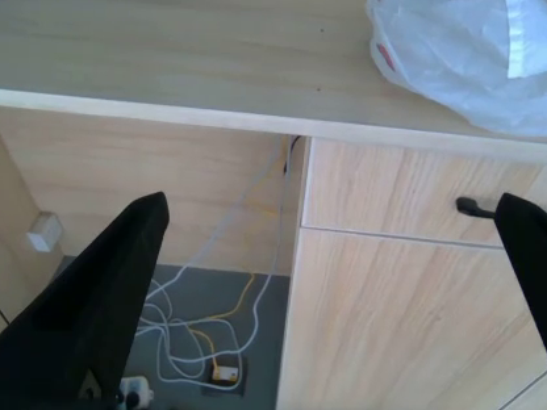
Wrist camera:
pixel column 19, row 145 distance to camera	104.0 centimeters
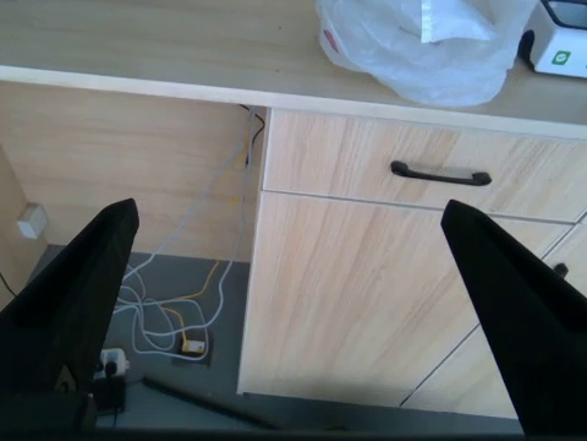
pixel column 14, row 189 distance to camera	108.0 centimeters
